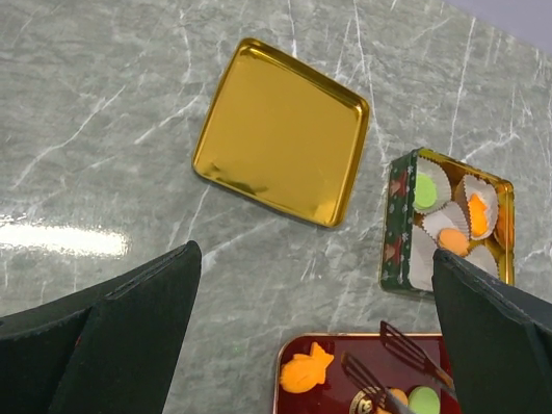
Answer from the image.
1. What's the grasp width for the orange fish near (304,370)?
3.8 cm.
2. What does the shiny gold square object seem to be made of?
Shiny metal
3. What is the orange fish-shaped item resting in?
The orange fish-shaped item is resting in a dark red tray.
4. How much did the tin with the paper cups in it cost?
Can't tell from the photo
